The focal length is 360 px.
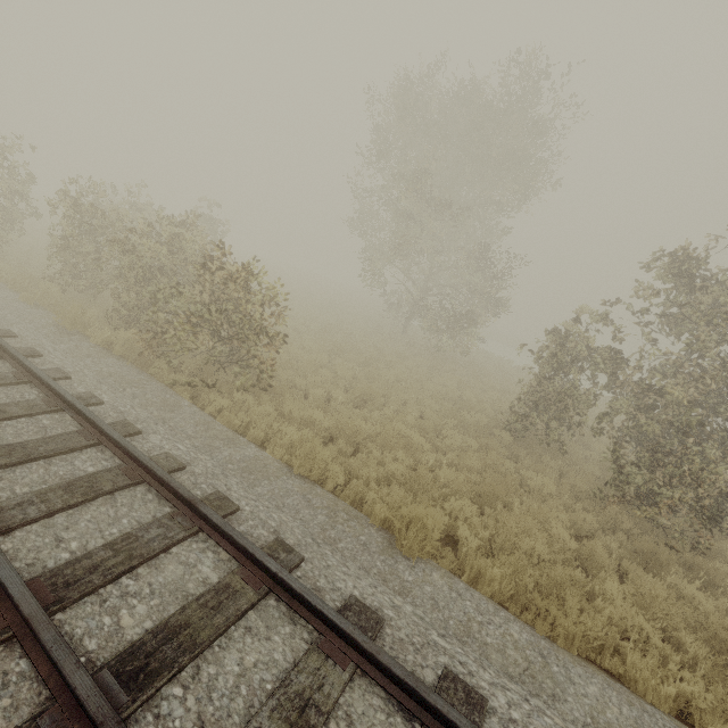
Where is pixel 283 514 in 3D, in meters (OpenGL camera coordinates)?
(-1.05, -1.97, -4.77)

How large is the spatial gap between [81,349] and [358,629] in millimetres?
7890

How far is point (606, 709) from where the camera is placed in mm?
3588

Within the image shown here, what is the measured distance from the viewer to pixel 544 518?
696cm

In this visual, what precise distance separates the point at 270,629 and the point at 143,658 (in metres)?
0.97

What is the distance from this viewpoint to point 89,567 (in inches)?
126

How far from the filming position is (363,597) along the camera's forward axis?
3.80 meters

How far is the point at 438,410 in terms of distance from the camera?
1176 centimetres

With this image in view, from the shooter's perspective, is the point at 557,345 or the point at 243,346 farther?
the point at 557,345

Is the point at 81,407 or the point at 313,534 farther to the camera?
the point at 81,407

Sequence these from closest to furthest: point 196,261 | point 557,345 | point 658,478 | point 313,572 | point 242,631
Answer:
point 242,631, point 313,572, point 658,478, point 557,345, point 196,261

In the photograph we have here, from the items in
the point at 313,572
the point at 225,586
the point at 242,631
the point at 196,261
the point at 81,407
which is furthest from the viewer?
the point at 196,261

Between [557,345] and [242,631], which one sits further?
[557,345]

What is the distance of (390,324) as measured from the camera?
28.1 metres

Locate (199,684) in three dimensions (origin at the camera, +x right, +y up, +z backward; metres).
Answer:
(-1.21, -2.37, -2.69)

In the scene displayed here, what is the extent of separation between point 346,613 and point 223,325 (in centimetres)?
602

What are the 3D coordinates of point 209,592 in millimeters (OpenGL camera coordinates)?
(-1403, -2077, -3314)

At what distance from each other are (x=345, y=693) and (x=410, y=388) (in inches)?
391

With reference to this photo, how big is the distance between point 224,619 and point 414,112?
66.8 feet

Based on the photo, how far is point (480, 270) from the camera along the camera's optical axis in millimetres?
18297

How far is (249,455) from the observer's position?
19.3ft

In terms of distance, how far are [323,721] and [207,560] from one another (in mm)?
1764

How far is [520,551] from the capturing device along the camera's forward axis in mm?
5859
